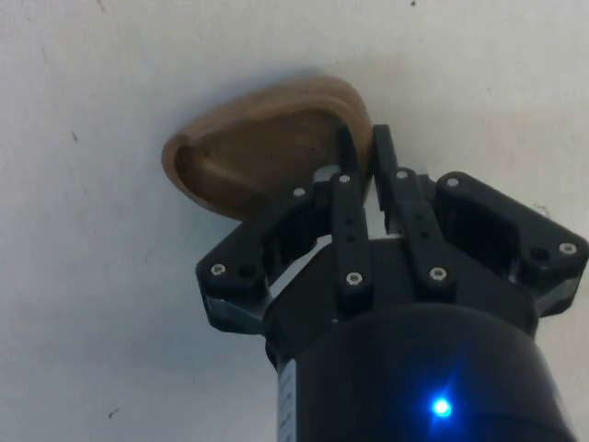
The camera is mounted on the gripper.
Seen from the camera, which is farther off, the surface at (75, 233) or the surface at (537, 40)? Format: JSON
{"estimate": "surface at (75, 233)"}

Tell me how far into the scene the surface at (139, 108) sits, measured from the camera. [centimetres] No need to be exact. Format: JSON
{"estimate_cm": 27}

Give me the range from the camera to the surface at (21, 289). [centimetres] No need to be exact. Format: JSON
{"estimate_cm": 35}

